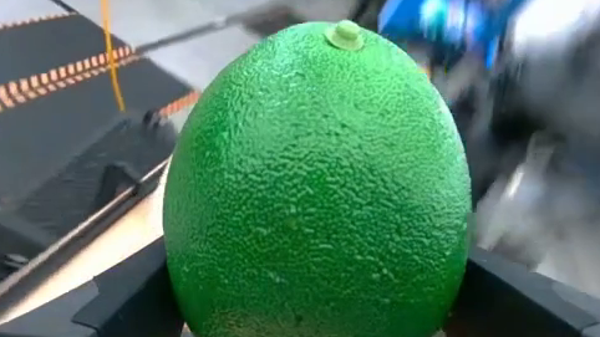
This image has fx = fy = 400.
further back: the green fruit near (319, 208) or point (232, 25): point (232, 25)
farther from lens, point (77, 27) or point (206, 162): point (77, 27)
